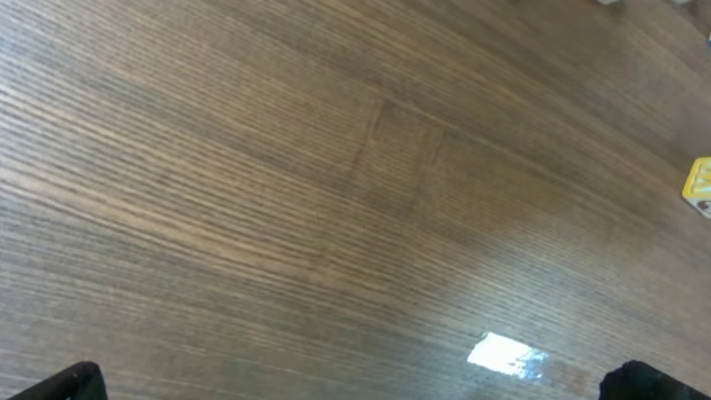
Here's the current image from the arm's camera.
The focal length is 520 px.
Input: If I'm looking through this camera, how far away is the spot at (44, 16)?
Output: about 7.7 in
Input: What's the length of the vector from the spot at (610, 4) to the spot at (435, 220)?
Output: about 6.8 in
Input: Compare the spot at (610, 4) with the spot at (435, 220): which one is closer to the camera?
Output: the spot at (435, 220)
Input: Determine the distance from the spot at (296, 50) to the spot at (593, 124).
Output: about 7.1 in
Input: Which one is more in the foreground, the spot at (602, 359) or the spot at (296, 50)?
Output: the spot at (296, 50)
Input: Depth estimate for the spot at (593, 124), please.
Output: about 11.9 in
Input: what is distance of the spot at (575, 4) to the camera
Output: about 11.6 in
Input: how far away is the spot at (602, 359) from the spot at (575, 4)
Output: about 8.3 in
